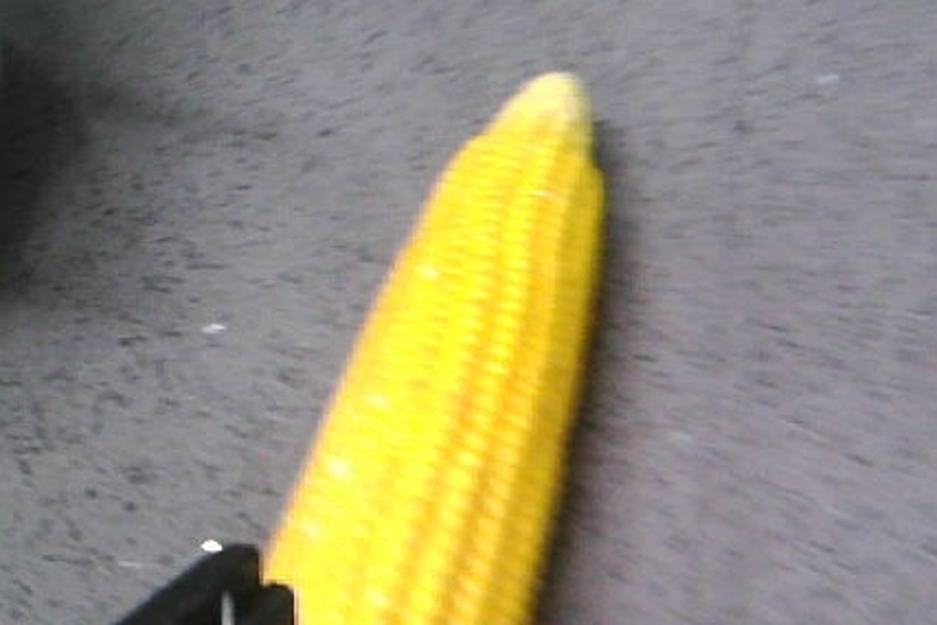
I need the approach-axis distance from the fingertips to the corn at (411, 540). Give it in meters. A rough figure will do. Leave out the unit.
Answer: 0.07
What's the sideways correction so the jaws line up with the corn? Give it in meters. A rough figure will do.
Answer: left: 0.04
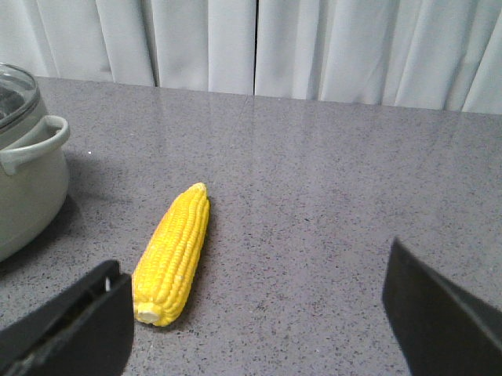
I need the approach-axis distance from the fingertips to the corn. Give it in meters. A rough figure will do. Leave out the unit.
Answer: 0.17
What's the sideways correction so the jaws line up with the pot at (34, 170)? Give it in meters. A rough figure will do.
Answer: left: 0.20
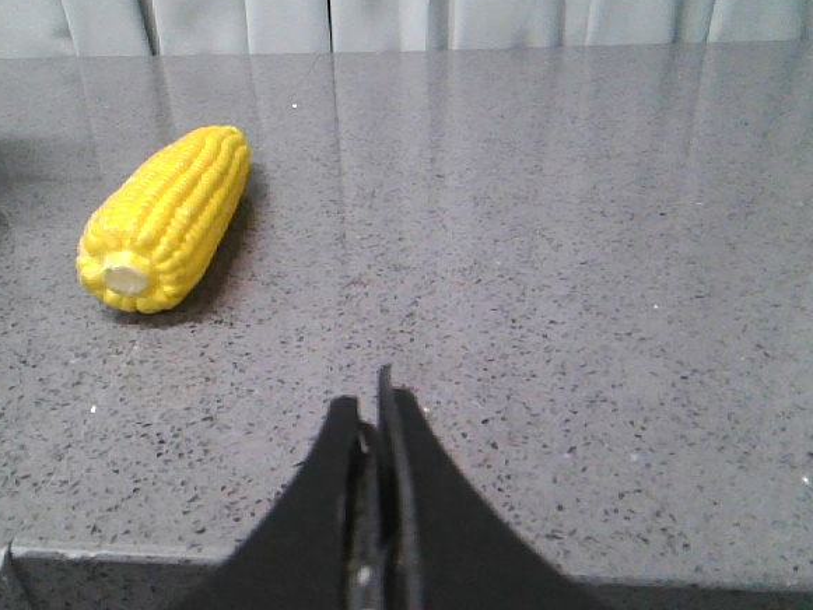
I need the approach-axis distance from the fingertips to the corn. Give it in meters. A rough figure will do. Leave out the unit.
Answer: 0.16
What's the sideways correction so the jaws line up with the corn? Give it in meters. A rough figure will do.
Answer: left: 0.09
